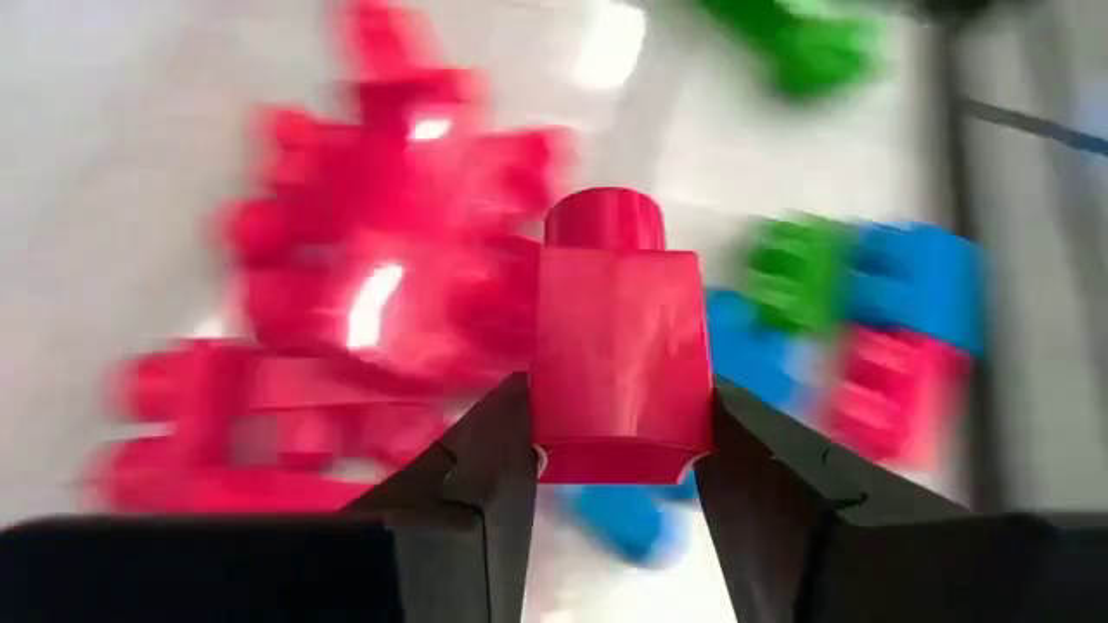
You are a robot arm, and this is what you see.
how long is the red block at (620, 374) roughly 2.3 inches
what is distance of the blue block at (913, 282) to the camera roughly 11.0 inches
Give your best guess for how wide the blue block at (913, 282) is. roughly 2.5 inches
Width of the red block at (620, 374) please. roughly 1.2 inches
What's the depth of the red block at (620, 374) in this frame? roughly 3.6 inches
